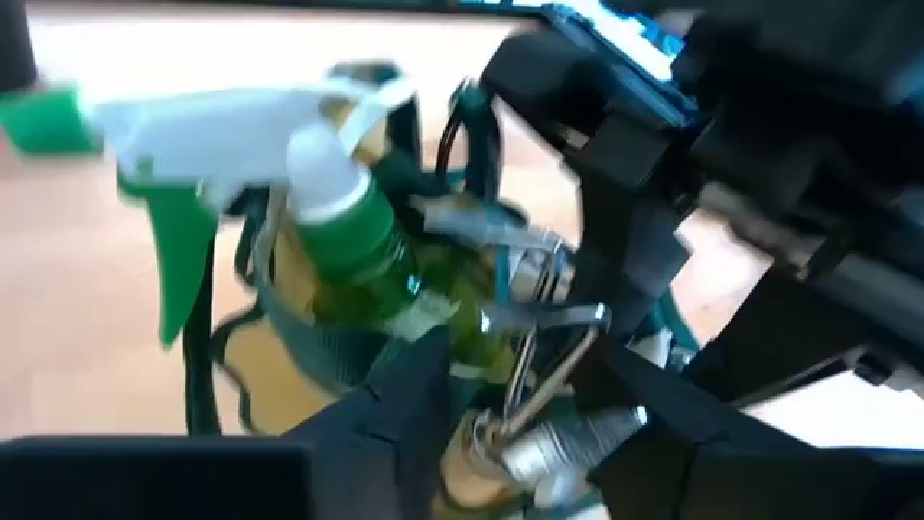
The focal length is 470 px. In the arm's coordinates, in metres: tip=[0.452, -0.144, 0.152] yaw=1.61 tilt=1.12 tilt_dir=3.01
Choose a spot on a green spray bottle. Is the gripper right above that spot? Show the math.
Green spray bottle: pixel (340, 217)
Going straight down, the gripper lands at: (509, 346)
Error right in the picture ~ -0.044 m
Error up in the picture ~ 0.026 m
Picture right, in the arm's axes = (cos(yaw), sin(yaw)) = (cos(1.61), sin(1.61)) = (-0.039, 0.999)
Picture up, in the arm's axes = (-sin(yaw), cos(yaw)) = (-0.999, -0.039)
Move = error right * picture right + error up * picture up = -0.044 * (-0.039, 0.999) + 0.026 * (-0.999, -0.039) = (-0.024, -0.045) m
Target = tip + move = (0.452, -0.144) + (-0.024, -0.045) = (0.428, -0.189) m
Distance to move = sqrt((-0.024)**2 + (-0.045)**2) = 0.051 m
Lined up (within 0.02 m)? 0.051 >= 0.02, so no
